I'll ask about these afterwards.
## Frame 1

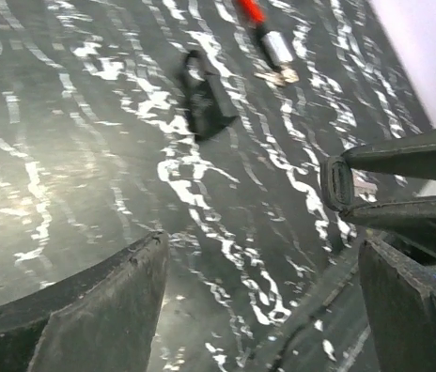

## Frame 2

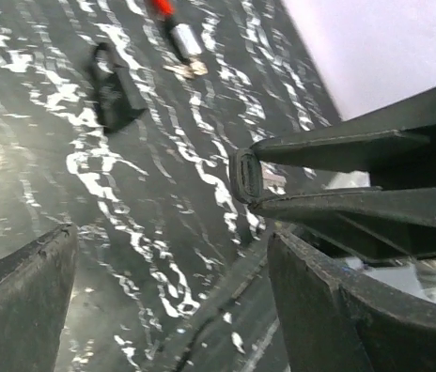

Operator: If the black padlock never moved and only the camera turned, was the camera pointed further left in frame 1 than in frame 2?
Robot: yes
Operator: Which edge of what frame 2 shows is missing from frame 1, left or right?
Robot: right
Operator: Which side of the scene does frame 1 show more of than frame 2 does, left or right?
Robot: left
